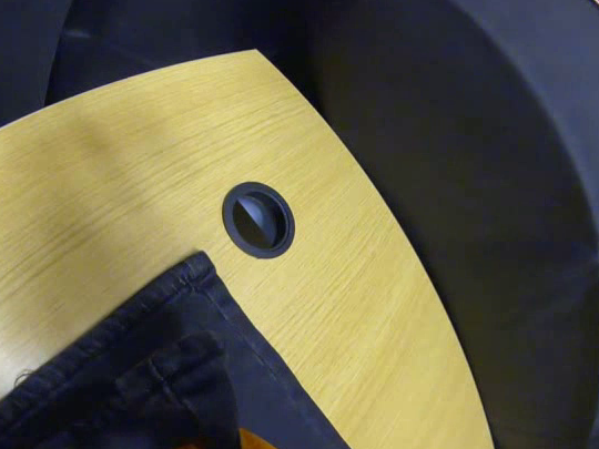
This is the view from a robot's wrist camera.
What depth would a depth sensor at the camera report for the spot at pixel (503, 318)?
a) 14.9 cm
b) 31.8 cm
b
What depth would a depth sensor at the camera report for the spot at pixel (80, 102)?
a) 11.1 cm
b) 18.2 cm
b
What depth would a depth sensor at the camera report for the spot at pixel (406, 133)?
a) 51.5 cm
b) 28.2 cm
b
